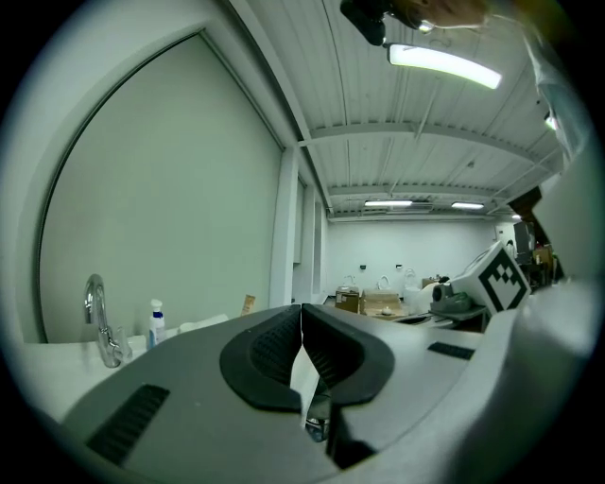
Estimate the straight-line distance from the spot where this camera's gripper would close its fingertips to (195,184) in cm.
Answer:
79.7

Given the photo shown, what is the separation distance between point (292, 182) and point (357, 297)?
221.0cm

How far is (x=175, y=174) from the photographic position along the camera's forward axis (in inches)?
18.92

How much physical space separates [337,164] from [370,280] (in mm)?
2938

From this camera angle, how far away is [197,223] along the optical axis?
0.62 m

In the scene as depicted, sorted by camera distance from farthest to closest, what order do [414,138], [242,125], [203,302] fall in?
[414,138], [242,125], [203,302]

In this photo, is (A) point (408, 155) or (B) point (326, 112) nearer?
(B) point (326, 112)

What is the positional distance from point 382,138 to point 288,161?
1343mm

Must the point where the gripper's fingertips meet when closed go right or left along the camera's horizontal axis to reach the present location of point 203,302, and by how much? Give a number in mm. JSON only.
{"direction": "left", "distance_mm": 523}

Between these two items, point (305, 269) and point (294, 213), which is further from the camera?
point (305, 269)

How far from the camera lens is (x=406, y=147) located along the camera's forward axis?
63.27 inches

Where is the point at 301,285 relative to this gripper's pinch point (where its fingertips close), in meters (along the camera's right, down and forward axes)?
(-0.018, 0.634, 1.981)

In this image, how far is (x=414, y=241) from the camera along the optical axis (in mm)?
3330

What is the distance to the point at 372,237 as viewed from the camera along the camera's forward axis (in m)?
3.67

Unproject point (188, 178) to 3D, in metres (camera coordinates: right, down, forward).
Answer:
(-0.544, -0.301, 0.549)

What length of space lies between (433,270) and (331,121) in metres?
4.30

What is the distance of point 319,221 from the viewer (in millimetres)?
2918

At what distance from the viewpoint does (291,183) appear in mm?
1454

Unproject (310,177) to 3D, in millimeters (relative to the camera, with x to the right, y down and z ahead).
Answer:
(141, -1018, 2175)

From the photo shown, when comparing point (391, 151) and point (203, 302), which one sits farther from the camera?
point (391, 151)

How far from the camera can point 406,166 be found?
1983 mm

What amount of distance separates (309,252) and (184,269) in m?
1.75

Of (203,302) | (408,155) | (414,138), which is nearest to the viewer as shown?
(203,302)

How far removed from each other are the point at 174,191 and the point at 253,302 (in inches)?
23.16

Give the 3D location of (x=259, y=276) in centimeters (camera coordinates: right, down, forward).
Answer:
(-35.3, 30.2, 114.6)

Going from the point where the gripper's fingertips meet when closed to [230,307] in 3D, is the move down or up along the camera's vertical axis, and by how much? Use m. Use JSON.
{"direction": "down", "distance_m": 0.379}

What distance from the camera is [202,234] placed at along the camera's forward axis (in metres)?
0.65
